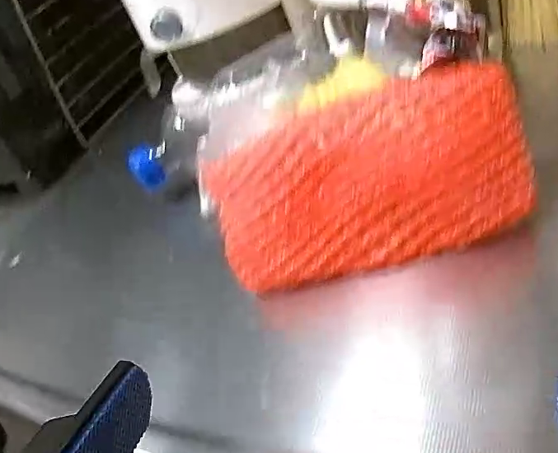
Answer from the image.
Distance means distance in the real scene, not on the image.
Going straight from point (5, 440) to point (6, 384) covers one hundred forty-three millimetres.
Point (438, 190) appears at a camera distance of two hundred eleven millimetres.
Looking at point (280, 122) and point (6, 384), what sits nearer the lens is point (280, 122).
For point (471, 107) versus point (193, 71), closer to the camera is point (471, 107).
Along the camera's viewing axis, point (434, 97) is one hundred ninety-eight millimetres out.
